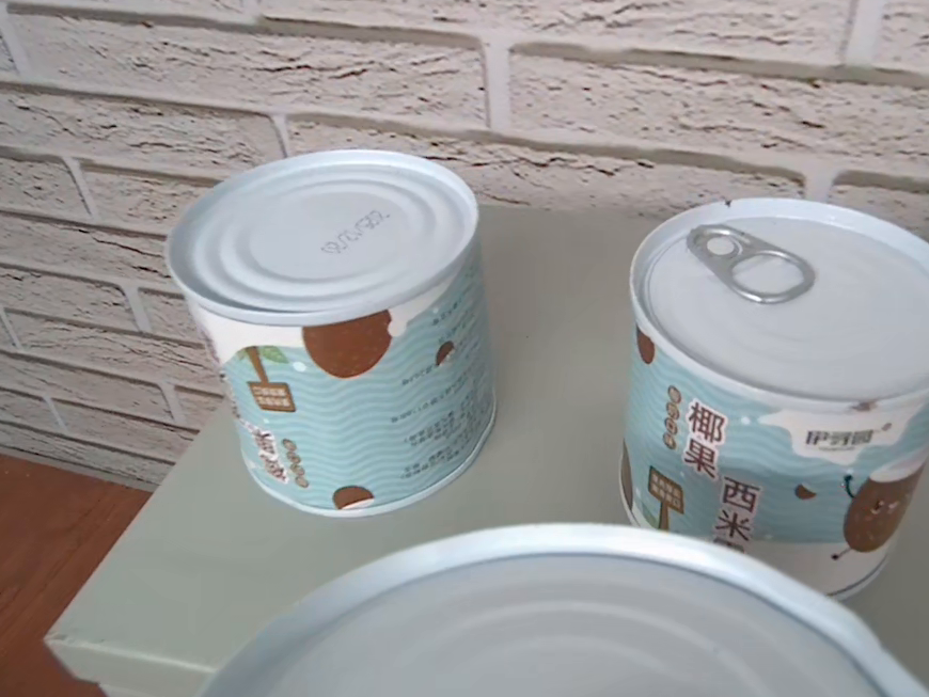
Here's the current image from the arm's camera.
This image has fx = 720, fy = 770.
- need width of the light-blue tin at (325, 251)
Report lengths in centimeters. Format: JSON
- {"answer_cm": 6.3}
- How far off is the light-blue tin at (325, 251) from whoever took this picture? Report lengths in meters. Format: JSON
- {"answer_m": 0.174}
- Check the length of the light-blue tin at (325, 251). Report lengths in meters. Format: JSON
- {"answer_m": 0.096}
